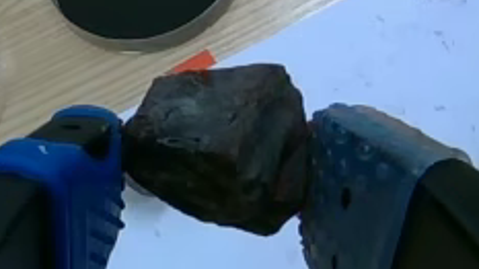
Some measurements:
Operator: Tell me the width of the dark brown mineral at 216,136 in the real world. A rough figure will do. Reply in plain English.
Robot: Around 3 cm across.
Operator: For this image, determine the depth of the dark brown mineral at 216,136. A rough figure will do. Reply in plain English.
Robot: 13 cm from the camera.
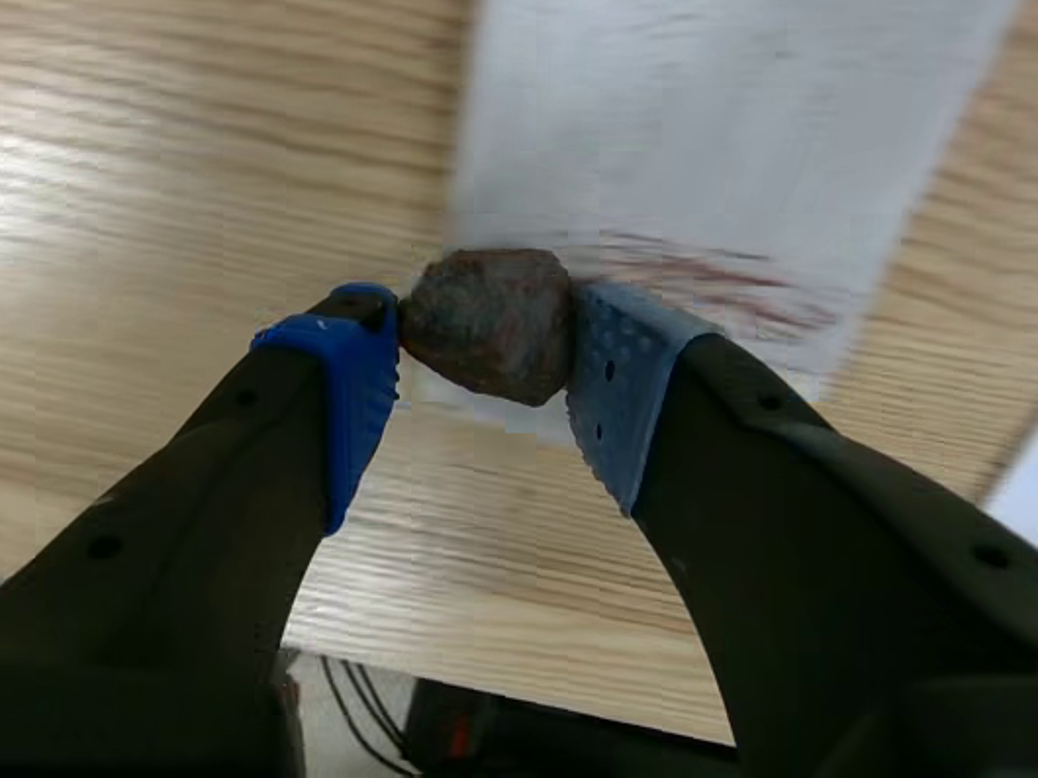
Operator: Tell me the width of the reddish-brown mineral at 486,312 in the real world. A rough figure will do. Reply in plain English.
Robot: Around 3 cm across.
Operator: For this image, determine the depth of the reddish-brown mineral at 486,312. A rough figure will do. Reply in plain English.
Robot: 13 cm from the camera.
